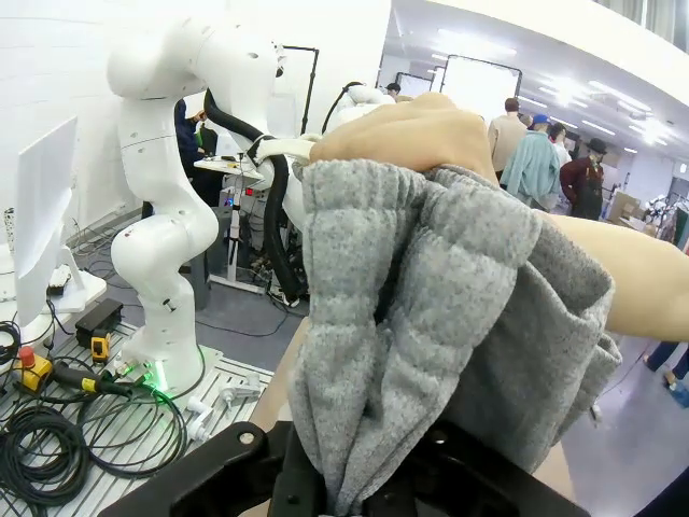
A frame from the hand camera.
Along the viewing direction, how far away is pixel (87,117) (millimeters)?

2411 millimeters

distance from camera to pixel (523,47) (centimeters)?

372.4 centimeters

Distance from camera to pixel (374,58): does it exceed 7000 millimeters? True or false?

false

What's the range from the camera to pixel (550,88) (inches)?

190.4 inches

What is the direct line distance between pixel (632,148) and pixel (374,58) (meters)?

4.699 meters

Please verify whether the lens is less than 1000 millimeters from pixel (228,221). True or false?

false

